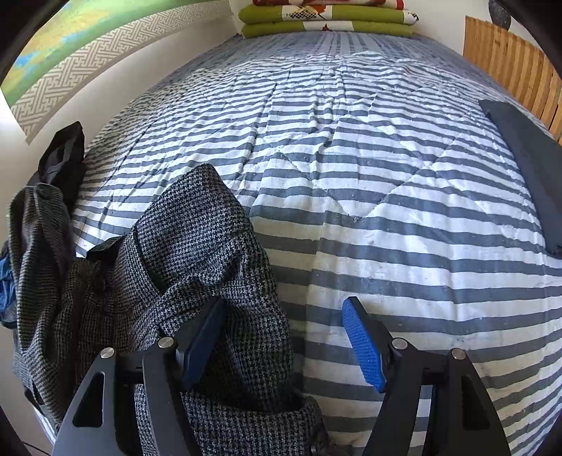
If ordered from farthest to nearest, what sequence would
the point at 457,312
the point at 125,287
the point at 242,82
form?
1. the point at 242,82
2. the point at 125,287
3. the point at 457,312

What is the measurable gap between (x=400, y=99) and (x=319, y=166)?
0.17 meters

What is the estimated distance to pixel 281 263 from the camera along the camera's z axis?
13.5 cm

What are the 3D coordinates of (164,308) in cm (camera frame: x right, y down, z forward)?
(-6.3, 3.5, 10.2)

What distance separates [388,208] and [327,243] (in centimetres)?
5.1

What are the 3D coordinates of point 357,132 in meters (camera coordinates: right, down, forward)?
(0.071, -0.105, 0.177)

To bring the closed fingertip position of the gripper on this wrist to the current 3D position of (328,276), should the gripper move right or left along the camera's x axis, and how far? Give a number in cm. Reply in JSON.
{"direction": "right", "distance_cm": 2.6}

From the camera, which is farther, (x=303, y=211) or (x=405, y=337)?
(x=303, y=211)

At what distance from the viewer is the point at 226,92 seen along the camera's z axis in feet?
0.94

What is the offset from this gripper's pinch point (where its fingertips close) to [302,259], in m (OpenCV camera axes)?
(0.012, -0.027, 0.005)

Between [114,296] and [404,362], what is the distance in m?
0.19

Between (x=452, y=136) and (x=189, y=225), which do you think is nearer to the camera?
(x=189, y=225)

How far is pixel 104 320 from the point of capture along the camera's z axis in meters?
0.12

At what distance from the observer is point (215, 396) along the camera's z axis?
85 millimetres

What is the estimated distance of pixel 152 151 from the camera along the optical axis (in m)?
0.25

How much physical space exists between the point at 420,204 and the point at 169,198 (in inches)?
6.56

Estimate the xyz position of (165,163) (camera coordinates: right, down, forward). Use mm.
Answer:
(-137, -96, 221)

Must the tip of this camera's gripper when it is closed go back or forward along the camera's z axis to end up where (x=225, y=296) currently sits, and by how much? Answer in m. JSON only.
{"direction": "back", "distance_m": 0.022}

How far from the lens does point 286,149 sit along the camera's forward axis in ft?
0.60

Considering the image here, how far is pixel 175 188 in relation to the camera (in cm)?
11.4

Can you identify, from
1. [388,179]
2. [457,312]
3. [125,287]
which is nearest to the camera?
[457,312]

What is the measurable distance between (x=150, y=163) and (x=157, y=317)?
22.1cm

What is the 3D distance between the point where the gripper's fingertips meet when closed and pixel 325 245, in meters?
0.04

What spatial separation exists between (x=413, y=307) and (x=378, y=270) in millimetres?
31

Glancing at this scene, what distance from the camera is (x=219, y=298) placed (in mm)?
104

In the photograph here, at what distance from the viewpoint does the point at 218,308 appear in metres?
0.10

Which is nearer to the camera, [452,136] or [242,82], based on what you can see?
[452,136]
